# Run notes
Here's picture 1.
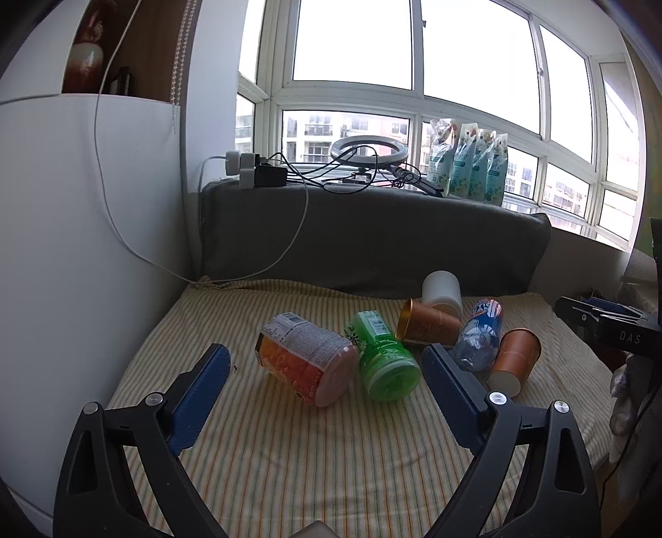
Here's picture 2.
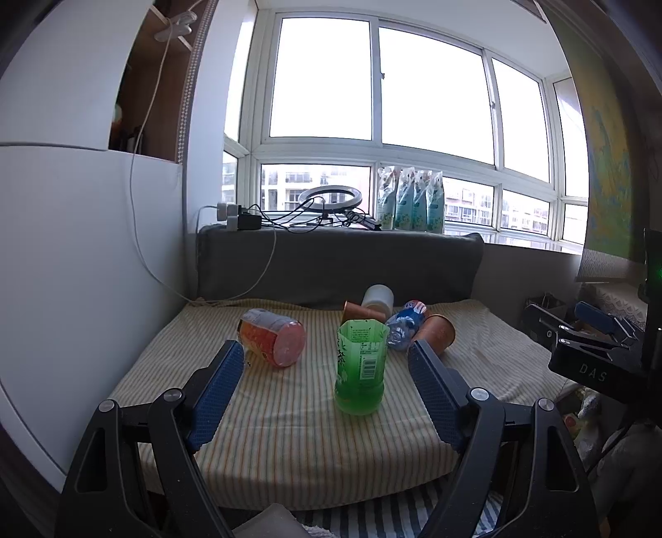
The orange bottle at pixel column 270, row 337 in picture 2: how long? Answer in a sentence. It's about 11.9 centimetres long.
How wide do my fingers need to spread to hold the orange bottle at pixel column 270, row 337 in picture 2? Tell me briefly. 7.3 centimetres wide.
